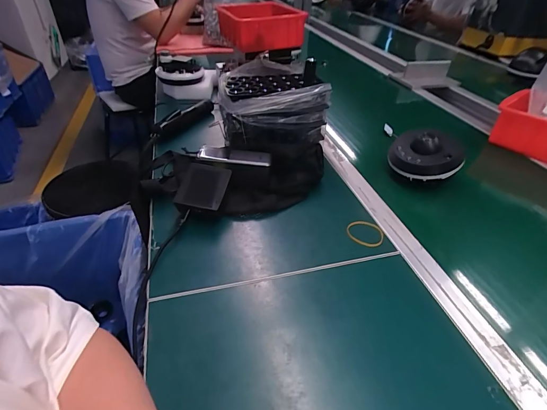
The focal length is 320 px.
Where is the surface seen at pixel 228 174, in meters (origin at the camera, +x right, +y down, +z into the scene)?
(-0.071, -0.049, 0.501)

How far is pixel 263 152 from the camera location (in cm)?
58.1

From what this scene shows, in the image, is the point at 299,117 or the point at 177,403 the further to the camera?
the point at 299,117

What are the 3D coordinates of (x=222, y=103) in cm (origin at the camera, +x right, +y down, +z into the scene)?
(-9.6, -19.3, 60.4)

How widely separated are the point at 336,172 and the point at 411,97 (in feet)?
2.48

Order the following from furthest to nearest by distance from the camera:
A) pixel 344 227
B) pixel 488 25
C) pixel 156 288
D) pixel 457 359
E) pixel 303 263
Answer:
1. pixel 488 25
2. pixel 344 227
3. pixel 303 263
4. pixel 156 288
5. pixel 457 359

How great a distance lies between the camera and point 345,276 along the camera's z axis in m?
0.43

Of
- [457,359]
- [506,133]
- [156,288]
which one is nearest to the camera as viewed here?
[457,359]

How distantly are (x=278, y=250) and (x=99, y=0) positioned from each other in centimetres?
134.3

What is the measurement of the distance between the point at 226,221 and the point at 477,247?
2.575ft

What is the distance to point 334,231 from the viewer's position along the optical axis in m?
0.50

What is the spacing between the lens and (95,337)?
11.82 inches

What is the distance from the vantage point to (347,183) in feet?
1.87

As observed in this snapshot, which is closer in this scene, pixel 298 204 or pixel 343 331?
pixel 343 331

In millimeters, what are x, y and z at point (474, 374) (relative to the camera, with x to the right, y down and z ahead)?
(212, 179, 337)

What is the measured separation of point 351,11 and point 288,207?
7.794 feet

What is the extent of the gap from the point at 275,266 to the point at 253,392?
0.16 m

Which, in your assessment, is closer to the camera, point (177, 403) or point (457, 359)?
point (177, 403)

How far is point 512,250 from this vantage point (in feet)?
2.79

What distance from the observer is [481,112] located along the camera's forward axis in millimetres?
1030

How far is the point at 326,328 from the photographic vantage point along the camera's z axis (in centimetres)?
37.4

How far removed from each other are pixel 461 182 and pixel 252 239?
69.6cm

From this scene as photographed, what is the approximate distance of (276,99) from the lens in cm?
57.8
